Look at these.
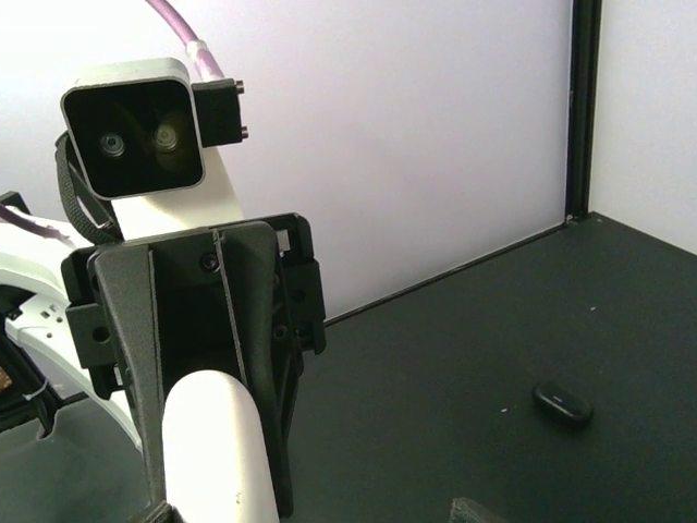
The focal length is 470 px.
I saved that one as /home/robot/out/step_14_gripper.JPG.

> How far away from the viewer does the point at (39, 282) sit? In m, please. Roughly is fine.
Approximately 0.37 meters.
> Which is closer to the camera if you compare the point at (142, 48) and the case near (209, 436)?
The case near (209, 436).
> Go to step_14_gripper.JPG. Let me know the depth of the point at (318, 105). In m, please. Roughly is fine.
Approximately 0.67 meters.
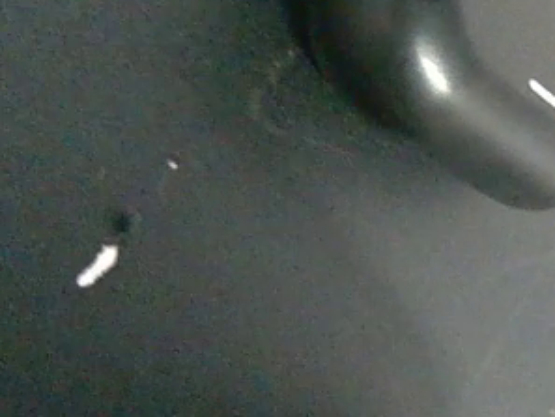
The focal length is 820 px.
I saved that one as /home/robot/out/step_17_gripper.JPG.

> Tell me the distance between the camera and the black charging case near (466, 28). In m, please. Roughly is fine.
Approximately 0.10 meters.
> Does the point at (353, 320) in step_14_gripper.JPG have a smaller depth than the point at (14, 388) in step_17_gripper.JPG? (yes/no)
No.
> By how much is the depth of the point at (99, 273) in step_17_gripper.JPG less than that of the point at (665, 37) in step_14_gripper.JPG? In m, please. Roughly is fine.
0.60 meters.
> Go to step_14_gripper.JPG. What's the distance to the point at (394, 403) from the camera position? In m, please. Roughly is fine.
Approximately 0.62 meters.
